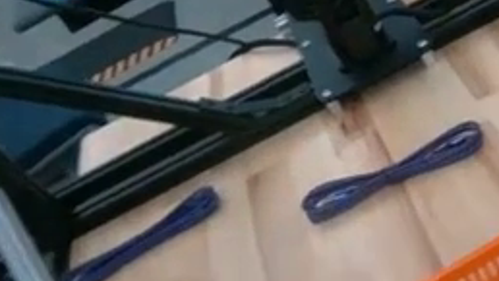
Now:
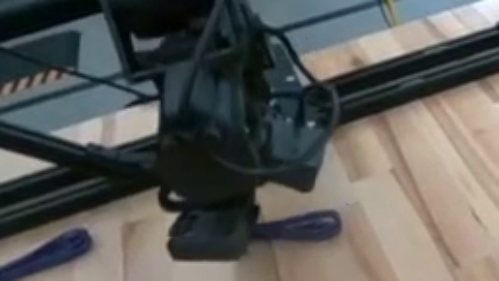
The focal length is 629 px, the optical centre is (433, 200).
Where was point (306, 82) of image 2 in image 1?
[409, 0]
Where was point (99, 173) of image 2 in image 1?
[216, 128]
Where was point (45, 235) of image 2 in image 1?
[176, 197]
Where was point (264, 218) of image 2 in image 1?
[388, 152]
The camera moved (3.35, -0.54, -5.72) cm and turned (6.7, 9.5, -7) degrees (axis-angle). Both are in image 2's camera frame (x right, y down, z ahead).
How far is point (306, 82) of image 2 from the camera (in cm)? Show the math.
Match in image 1: (409, 0)
Lens distortion: small
Without the rotation = (409, 0) rotated by (-6.7, -9.5, 7) degrees = (325, 68)
Shift in x = 325 − 306 = 19 px
Pixels from centre = 325 − 433 = -108 px
Depth = (focal length × move right − pixels from centre × move ahead) / shift = (629 × 3.35 − (-108) × (-5.72)) / 19 = (2107.15 − 617.76) / 19 = 1489.39 / 19 = 78.4 cm
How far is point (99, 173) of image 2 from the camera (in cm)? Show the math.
Match in image 1: (216, 128)
Lens distortion: small
Without the rotation = (216, 128) rotated by (-6.7, -9.5, 7) degrees = (101, 165)
Shift in y = 165 − 173 = -8 px, too small to triangulate
Estimated depth ≈ 64.6 cm
